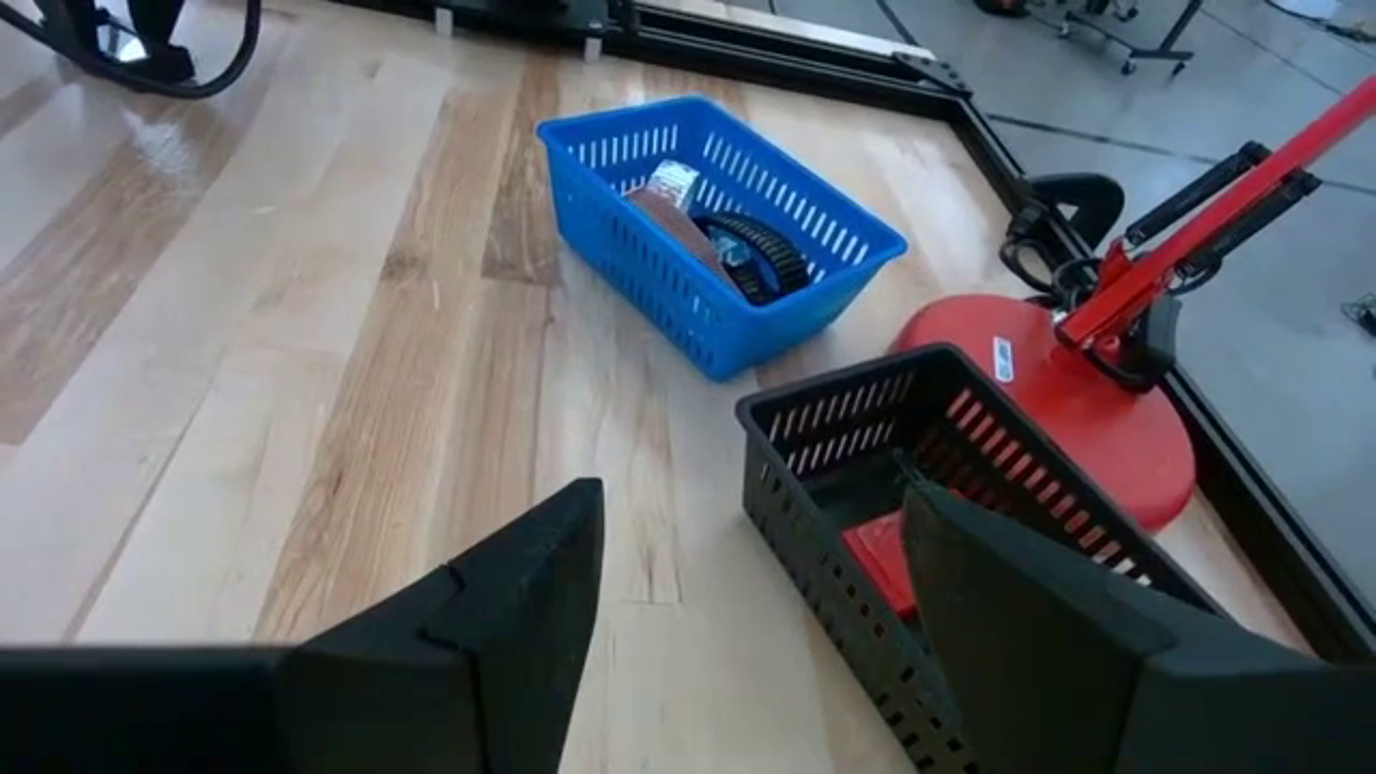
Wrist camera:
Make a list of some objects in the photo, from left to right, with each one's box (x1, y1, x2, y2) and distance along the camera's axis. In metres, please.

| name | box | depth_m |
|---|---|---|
| blue plastic basket | [538, 97, 907, 381] | 0.362 |
| black plastic basket | [737, 346, 1219, 772] | 0.287 |
| red object | [890, 295, 1195, 533] | 0.317 |
| red lamp | [890, 77, 1376, 533] | 0.341 |
| red object | [1060, 75, 1376, 348] | 0.296 |

